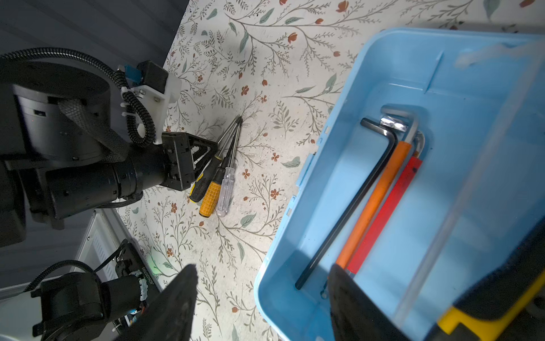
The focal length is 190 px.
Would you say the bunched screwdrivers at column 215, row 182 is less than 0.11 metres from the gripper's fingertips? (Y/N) N
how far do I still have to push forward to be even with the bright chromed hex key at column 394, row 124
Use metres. Approx. 0.135 metres.
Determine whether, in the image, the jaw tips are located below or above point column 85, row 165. The jaw tips appear below point column 85, row 165 in the image.
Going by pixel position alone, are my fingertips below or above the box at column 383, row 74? In the image, the fingertips are below the box at column 383, row 74.
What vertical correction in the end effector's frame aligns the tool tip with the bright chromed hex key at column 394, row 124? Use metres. In the gripper frame, the vertical correction needed to align with the bright chromed hex key at column 394, row 124 is 0.034 metres up.
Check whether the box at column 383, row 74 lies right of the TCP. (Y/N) Y
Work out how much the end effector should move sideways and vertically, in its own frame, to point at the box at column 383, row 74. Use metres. The alignment correction needed for the box at column 383, row 74 in the gripper's own frame is 0.131 metres right and 0.078 metres up.
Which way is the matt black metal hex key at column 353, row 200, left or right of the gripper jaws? For the matt black metal hex key at column 353, row 200, it's right.
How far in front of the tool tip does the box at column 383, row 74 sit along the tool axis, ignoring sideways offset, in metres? The box at column 383, row 74 is 0.159 metres ahead.
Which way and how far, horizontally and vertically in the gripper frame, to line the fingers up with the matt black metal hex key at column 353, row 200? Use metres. To line the gripper up with the matt black metal hex key at column 353, row 200 in its own frame, it should move 0.103 metres right and 0.039 metres down.
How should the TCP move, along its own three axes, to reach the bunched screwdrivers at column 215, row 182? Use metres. The fingertips will meet the bunched screwdrivers at column 215, row 182 after a gripper-frame move of 0.073 metres left, 0.073 metres down and 0.202 metres forward.
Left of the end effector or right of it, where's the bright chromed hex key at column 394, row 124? My answer: right.
